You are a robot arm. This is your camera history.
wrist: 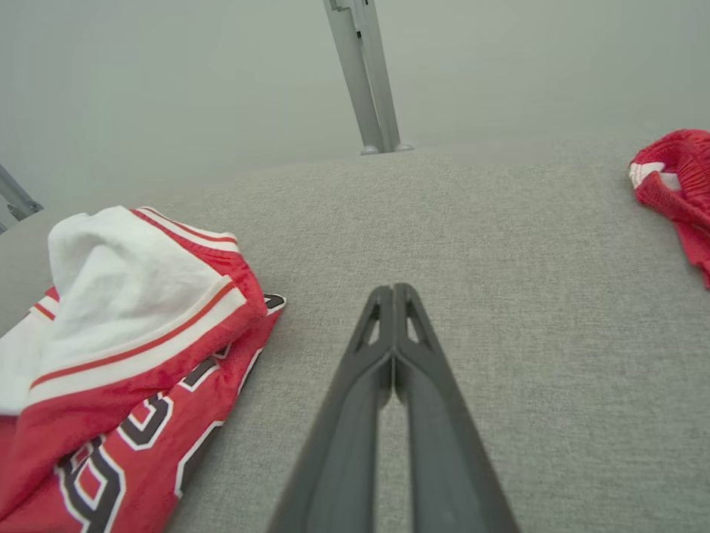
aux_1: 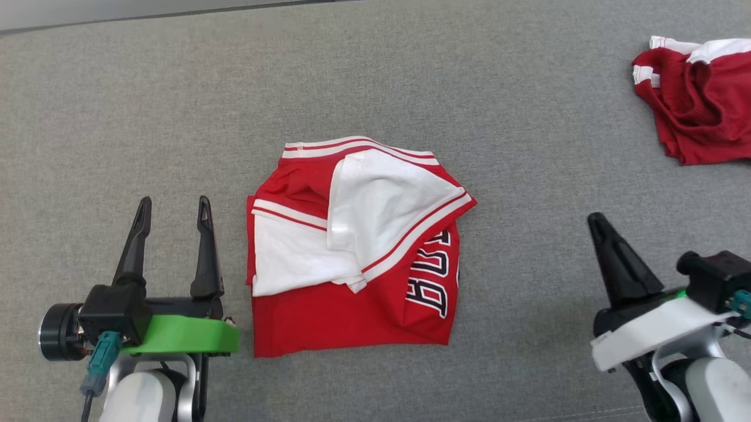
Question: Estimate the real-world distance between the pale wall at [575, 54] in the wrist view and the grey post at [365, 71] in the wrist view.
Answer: 32.7 centimetres

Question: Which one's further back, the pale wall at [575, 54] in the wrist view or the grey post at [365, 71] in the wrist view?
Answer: the grey post

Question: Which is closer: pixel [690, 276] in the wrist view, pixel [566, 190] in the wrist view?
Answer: pixel [690, 276] in the wrist view

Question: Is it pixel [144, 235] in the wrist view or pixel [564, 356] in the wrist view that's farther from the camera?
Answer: pixel [144, 235] in the wrist view

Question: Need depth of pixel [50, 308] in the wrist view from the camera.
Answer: 28.8 centimetres

